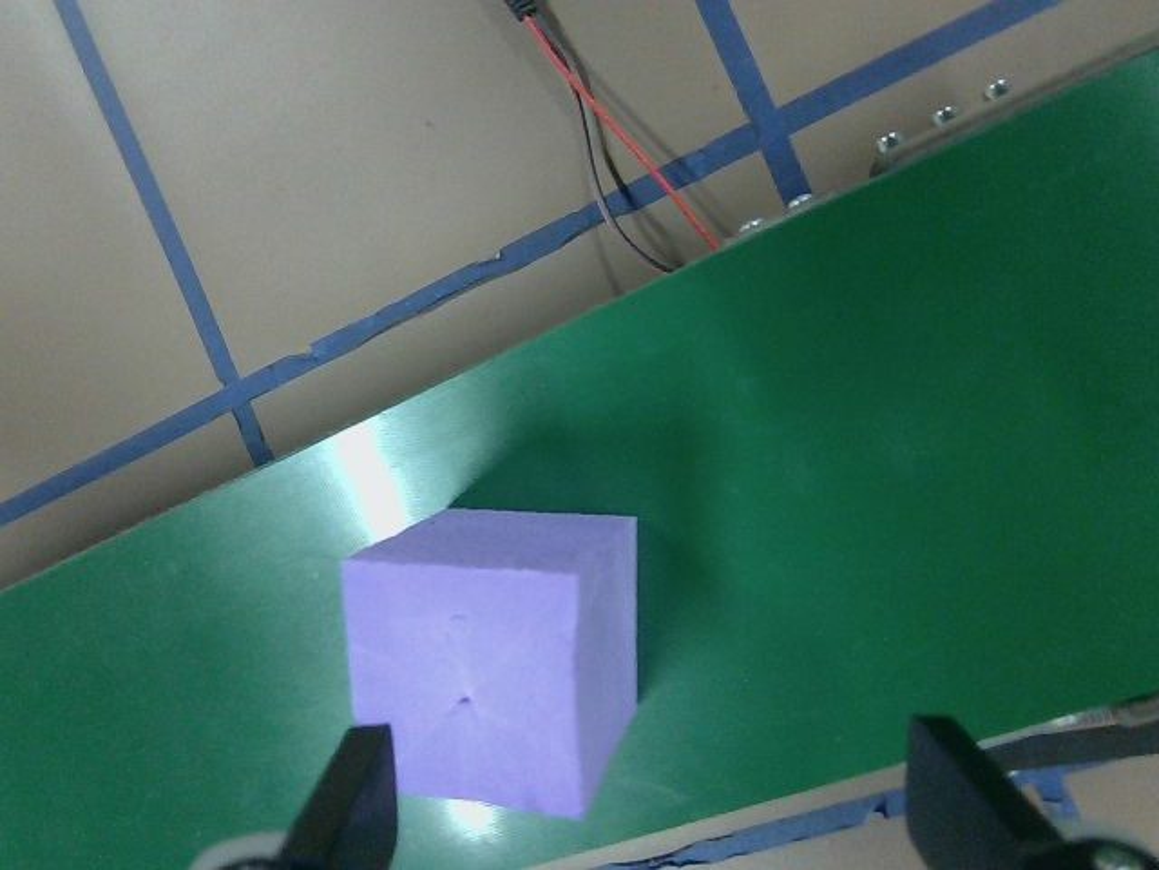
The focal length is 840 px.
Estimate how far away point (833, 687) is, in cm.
23.5
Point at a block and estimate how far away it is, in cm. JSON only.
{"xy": [493, 617], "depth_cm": 19.7}
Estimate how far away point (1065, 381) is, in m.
0.214
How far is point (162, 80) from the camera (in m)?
0.365
